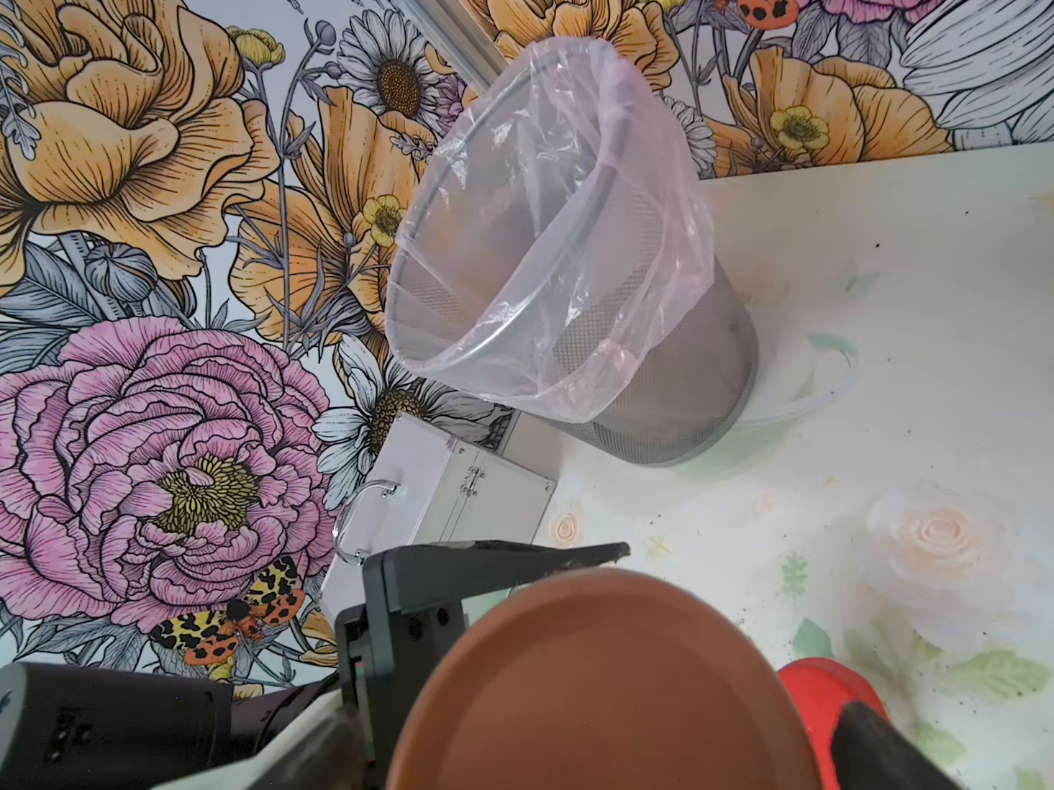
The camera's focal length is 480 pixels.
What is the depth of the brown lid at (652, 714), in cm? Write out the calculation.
Physical span: about 7.1 cm
Edge pixels: (410, 714), (796, 714)
Span in the image = 796 - 410 = 386 px
Depth = focal length * physical span / span in the image = 480 * 7.1 / 386 = 8.8 cm
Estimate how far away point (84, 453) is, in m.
0.477
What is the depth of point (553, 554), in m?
0.168
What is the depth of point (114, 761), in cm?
14.6
